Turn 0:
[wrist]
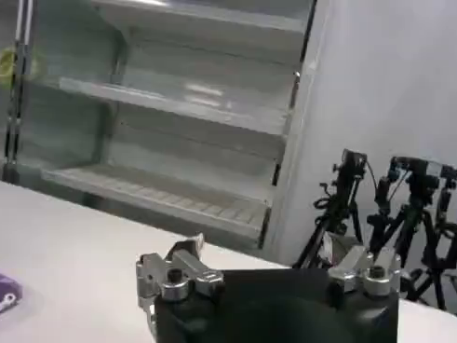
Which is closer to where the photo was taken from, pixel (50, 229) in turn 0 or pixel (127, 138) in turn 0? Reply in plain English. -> The nearer to the camera, of pixel (50, 229) in turn 0 and pixel (127, 138) in turn 0, is pixel (50, 229) in turn 0.
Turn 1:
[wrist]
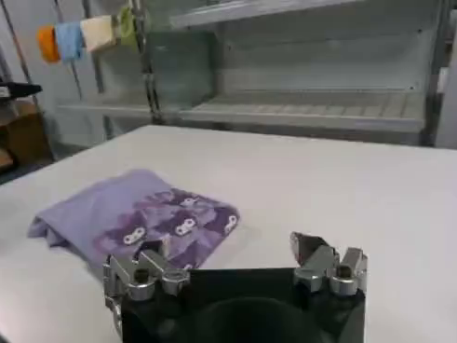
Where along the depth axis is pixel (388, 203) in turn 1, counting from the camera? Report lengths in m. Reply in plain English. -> The distance from the camera to pixel (388, 203) in turn 1 is 0.41m.
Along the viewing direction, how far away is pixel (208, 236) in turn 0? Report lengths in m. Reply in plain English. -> The depth of pixel (208, 236) in turn 0 is 1.45m.
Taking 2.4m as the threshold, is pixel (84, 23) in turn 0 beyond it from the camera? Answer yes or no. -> No
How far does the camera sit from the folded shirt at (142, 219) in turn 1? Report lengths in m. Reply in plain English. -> Seen from the camera, the folded shirt at (142, 219) in turn 1 lies at a depth of 0.38m.
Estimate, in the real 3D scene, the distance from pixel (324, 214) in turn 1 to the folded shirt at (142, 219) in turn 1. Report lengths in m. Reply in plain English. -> Straight-line distance, pixel (324, 214) in turn 1 to the folded shirt at (142, 219) in turn 1: 0.23m.
